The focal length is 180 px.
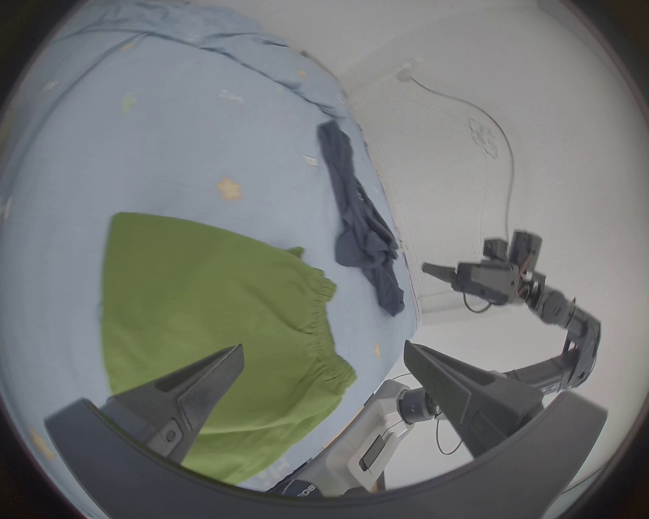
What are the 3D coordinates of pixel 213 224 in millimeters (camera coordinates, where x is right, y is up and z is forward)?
(-136, 44, 192)

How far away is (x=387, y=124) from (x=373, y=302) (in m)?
0.967

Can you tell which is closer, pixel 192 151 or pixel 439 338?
pixel 192 151

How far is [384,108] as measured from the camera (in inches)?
31.31

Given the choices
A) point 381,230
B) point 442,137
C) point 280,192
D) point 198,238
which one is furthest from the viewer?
point 442,137

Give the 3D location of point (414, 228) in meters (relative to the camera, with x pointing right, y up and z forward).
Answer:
(0.418, 0.147, 0.757)

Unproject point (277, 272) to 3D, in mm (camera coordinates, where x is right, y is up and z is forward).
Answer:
(-54, -14, 198)

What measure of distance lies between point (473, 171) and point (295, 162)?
0.750 metres

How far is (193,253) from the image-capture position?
0.483 feet

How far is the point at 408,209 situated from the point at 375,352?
0.665 metres

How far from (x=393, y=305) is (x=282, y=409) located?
38.2 centimetres

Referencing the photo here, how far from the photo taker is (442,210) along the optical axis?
26.28 inches

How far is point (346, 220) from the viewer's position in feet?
1.332

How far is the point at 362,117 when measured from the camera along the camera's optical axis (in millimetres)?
895

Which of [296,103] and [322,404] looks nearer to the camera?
[322,404]

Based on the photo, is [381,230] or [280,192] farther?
[381,230]

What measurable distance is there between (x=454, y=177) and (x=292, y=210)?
75.3 centimetres

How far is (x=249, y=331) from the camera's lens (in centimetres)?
16.7

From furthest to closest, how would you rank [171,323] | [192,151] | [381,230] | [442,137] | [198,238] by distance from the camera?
[442,137]
[381,230]
[192,151]
[198,238]
[171,323]

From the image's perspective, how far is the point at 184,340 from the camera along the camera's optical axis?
0.414ft

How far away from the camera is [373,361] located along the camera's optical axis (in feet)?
1.205

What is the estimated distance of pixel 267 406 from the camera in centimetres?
13.7

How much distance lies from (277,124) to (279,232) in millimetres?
281
